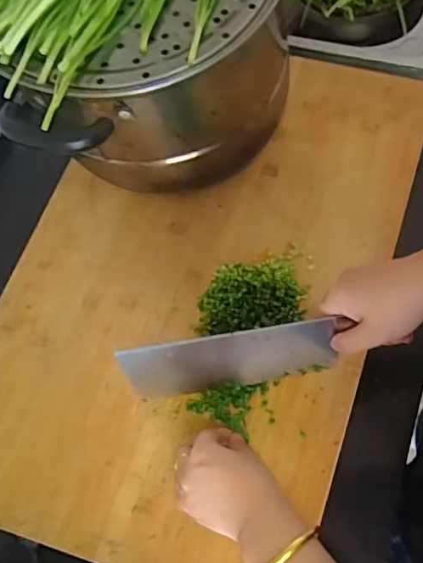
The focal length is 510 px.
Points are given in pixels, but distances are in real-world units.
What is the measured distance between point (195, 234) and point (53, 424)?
24.2cm

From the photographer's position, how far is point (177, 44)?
0.45 m

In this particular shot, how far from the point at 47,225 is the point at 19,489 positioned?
0.29 m

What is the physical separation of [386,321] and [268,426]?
17.2 cm

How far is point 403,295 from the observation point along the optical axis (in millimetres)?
351

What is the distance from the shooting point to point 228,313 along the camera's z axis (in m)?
0.51

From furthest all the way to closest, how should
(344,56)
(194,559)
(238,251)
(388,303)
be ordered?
(344,56)
(238,251)
(194,559)
(388,303)

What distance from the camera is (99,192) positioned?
0.61 meters

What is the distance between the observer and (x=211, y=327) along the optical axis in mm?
509

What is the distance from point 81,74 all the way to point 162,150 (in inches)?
3.52

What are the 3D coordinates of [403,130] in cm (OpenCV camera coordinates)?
(22.1, -16.8, 57.1)

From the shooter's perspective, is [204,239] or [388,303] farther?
[204,239]

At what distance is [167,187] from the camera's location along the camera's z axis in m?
0.56

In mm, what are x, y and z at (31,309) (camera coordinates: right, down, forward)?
(-185, 35, 577)

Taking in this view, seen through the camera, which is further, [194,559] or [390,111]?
[390,111]

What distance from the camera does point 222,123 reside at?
0.49m

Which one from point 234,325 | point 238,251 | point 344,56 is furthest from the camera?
point 344,56

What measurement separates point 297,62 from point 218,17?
0.22 m

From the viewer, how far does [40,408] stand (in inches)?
20.59

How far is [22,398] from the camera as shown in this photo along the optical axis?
53.0 centimetres

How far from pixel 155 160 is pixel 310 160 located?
17.7cm

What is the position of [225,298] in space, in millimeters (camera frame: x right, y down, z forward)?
(17, 21, 512)
